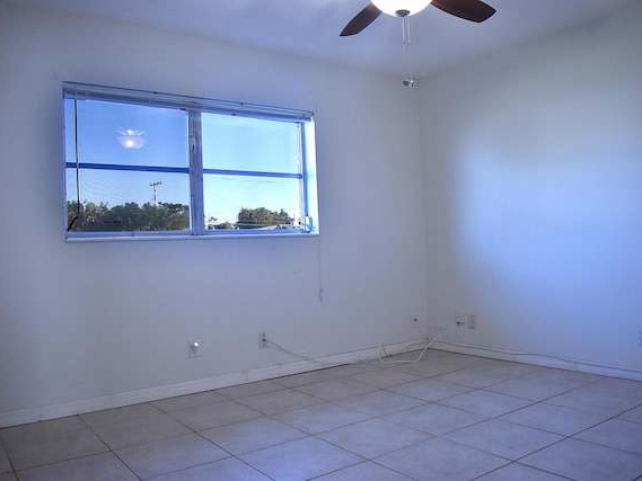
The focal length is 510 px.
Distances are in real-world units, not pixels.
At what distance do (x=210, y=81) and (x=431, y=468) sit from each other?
281 centimetres

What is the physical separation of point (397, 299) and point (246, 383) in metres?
1.59

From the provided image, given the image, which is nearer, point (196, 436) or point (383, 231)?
point (196, 436)

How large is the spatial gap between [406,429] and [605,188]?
7.11 ft

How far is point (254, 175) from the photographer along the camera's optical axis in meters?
3.83

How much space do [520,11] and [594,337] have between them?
2240 millimetres

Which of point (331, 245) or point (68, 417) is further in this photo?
point (331, 245)

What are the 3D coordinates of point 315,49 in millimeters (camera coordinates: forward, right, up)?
(3861, -43, 1446)

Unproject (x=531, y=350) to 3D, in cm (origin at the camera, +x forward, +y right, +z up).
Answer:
(394, 161, -84)

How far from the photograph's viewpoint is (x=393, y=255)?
452cm

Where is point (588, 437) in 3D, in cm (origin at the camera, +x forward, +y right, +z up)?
(243, 126, -93)

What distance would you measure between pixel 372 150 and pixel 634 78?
6.34 ft

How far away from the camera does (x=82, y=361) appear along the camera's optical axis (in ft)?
10.0

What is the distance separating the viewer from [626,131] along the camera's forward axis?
11.1 feet

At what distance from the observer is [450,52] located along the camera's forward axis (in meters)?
4.07

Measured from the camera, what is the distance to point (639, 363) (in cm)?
334

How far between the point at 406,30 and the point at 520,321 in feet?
7.65

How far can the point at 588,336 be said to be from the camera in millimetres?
3592

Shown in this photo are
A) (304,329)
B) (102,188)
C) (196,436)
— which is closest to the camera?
(196,436)

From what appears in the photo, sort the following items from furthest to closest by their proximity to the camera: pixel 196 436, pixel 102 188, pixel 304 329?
pixel 304 329 > pixel 102 188 > pixel 196 436

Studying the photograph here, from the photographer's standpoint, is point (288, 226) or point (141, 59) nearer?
point (141, 59)

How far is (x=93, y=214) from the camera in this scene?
10.4ft

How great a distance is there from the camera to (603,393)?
311 cm
